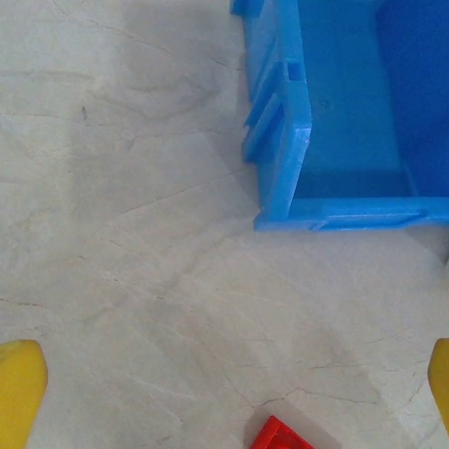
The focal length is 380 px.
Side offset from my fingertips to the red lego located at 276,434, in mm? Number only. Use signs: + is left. -27
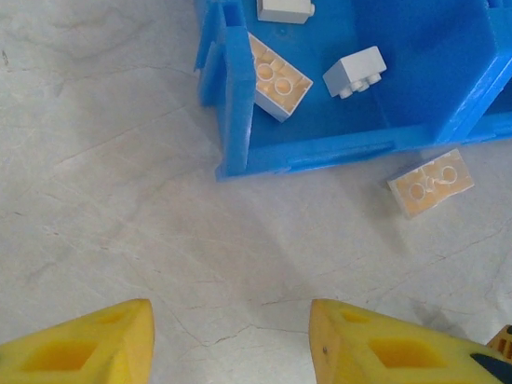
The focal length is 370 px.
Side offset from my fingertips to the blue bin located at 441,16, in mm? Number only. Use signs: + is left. -126
